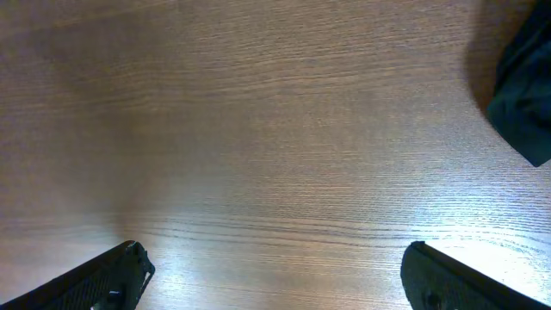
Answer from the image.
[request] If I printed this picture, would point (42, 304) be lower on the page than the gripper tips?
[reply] yes
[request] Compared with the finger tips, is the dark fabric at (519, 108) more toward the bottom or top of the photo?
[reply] top
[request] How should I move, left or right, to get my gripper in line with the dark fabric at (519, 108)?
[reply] right
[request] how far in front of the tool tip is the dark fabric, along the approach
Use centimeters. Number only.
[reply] 15.4
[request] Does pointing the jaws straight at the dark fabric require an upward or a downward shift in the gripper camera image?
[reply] up
